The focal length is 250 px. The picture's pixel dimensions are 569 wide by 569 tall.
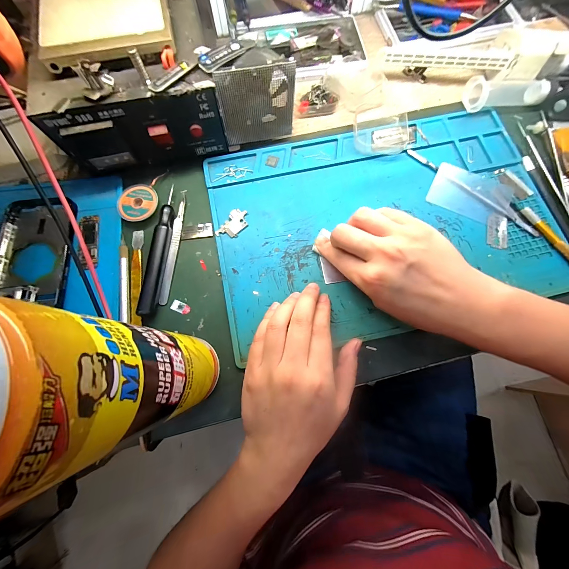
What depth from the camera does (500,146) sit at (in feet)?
1.011

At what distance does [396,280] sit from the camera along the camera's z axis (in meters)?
0.196

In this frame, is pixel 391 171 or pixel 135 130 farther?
pixel 391 171

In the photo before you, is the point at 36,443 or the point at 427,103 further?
the point at 427,103

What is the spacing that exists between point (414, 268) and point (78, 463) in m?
0.214

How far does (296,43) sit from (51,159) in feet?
1.145

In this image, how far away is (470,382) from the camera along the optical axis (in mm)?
465

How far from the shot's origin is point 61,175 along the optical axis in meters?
0.302

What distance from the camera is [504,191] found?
11.36 inches

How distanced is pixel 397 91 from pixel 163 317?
414 millimetres

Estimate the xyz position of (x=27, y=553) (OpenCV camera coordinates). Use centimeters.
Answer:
(-76.3, 79.7, 74.3)

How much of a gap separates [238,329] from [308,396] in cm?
9.6

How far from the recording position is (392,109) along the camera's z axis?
0.324 meters

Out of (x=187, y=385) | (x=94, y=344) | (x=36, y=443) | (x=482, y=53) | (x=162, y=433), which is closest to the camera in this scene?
(x=36, y=443)

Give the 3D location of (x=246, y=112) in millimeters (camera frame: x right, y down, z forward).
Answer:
(-41, -186, 271)

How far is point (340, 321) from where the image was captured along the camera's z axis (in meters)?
0.255

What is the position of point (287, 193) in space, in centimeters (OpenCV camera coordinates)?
(0.3, -10.7, 29.5)

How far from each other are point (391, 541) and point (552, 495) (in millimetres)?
1022

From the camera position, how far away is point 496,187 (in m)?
0.292

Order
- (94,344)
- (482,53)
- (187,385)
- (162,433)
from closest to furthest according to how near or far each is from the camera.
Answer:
1. (94,344)
2. (187,385)
3. (162,433)
4. (482,53)

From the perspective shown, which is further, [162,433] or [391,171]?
[391,171]

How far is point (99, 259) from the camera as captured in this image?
0.270 meters

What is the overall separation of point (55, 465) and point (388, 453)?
442 millimetres
